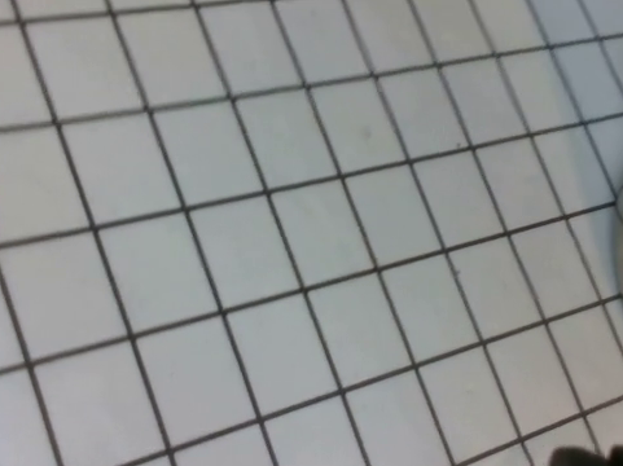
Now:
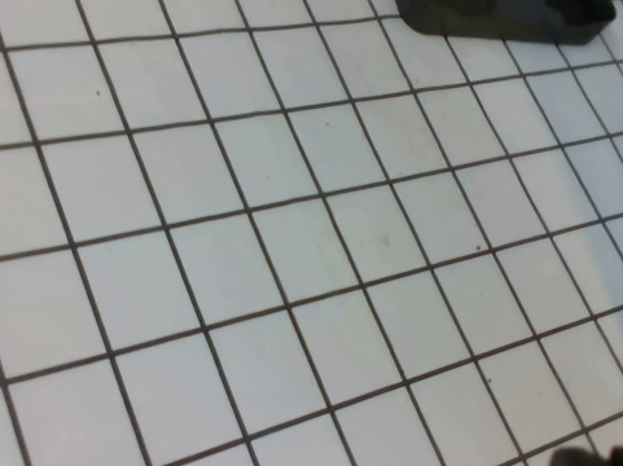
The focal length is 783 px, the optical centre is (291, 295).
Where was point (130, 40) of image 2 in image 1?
out of view
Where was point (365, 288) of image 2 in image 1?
[345, 179]
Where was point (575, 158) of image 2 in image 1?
[562, 60]
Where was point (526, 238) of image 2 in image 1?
[506, 138]
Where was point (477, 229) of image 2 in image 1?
[458, 127]
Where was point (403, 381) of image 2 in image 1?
[375, 269]
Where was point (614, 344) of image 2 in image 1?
[582, 243]
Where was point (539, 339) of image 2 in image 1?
[510, 236]
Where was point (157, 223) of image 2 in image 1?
[143, 106]
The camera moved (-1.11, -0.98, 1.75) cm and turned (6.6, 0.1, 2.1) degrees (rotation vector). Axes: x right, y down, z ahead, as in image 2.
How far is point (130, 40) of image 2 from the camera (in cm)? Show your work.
Match in image 1: out of view, so can't triangulate
Depth ≈ 37.2 cm
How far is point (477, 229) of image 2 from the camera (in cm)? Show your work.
Match in image 1: (458, 127)
Lens distortion: small
With the camera's turn undone = (458, 127) rotated by (-6.6, -0.1, -2.1) degrees = (449, 214)
Disparity in x = 449 - 477 = -28 px
Pixels from centre = 449 - 291 = 158 px
Depth = (focal length * move right - pixels from centre * move ahead) / disparity = (783 * (-1.11) - 158 * 1.75) / (-28) = (-869.13 - 276.5) / (-28) = -1145.63 / (-28) = 40.9 cm
